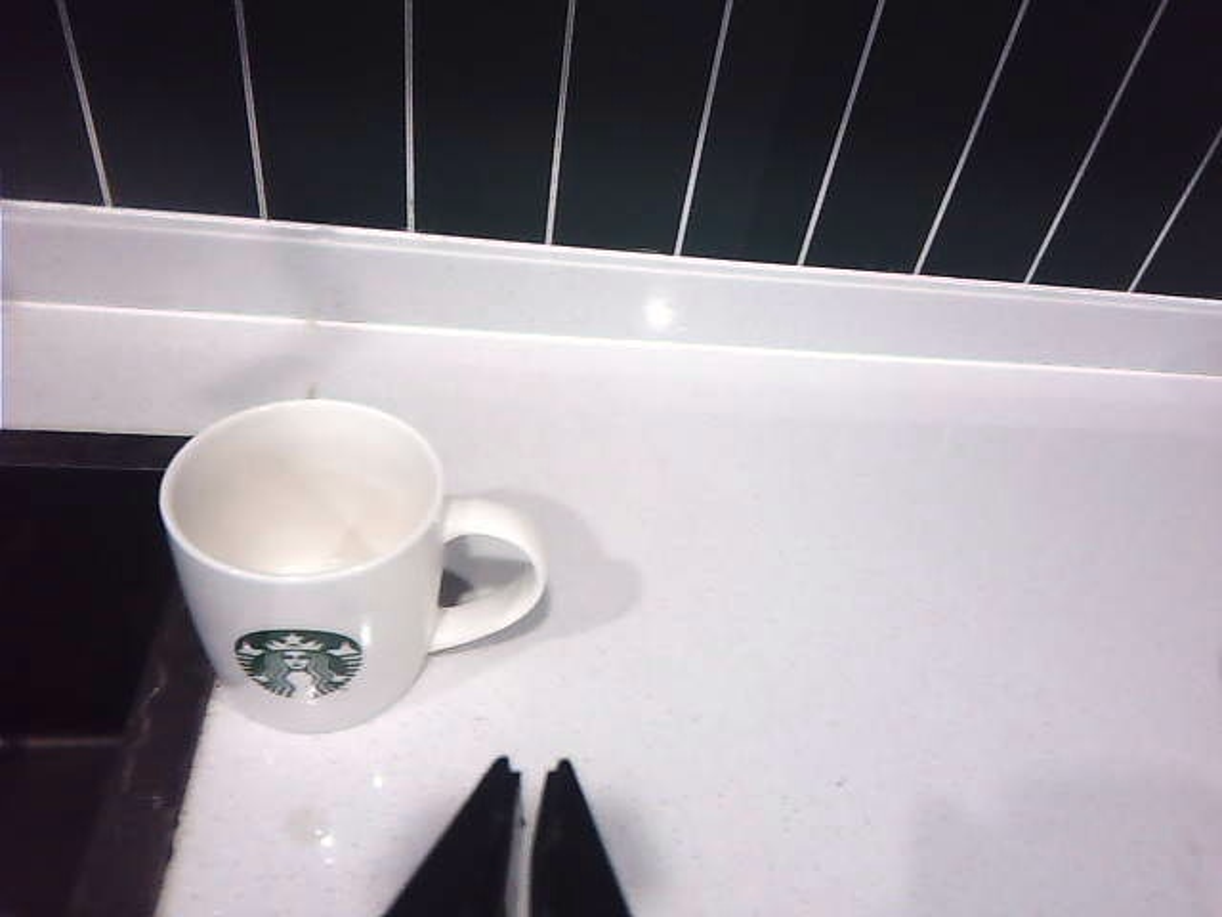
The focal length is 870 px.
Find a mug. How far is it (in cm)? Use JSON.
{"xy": [308, 514], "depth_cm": 33.2}
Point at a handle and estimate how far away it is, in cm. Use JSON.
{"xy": [464, 621], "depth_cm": 33.8}
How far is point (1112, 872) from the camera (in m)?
0.324
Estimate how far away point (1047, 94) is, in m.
0.491
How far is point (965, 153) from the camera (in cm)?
50.8
